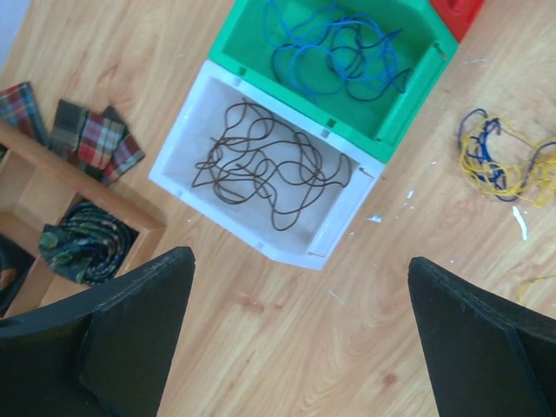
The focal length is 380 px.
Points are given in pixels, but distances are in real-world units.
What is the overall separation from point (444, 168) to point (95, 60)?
407 millimetres

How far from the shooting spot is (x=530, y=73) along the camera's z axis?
33.2 cm

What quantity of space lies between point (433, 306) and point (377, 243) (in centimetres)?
27.1

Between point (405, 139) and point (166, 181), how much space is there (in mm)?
233

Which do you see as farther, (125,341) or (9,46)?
(9,46)

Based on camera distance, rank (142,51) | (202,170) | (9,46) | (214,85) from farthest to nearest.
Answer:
(9,46), (142,51), (202,170), (214,85)

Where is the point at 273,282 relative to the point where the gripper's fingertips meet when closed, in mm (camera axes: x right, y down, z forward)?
(-13, 62, 266)

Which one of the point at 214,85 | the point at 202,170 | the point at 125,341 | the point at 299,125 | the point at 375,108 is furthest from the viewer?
the point at 202,170

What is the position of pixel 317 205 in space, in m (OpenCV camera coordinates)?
(0.041, -0.003, 0.383)

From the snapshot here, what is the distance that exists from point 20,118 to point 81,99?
0.08 m

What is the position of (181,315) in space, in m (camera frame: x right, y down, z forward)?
(-0.035, 0.040, 0.140)

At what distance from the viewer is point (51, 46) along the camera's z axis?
460 mm

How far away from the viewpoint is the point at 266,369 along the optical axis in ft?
1.40

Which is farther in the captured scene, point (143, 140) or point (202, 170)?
point (143, 140)

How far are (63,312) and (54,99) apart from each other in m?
0.47

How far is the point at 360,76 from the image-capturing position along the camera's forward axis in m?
0.36

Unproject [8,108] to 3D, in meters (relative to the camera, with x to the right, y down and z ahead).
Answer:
(-0.324, -0.121, 0.469)

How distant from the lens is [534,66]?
0.33 meters

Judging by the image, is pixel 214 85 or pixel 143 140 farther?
pixel 143 140

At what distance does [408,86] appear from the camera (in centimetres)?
31.8

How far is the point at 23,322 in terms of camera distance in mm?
75

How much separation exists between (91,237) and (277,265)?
0.632ft

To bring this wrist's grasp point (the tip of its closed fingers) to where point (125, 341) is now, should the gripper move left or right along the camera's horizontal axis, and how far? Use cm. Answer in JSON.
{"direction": "left", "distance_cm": 4.7}

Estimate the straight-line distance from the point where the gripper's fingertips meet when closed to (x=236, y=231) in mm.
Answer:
193

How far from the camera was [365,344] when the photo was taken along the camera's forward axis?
0.39 metres

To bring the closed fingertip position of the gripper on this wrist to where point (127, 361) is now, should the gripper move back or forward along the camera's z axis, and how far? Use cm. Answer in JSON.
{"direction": "back", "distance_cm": 5.2}

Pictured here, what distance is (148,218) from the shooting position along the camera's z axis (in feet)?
1.41
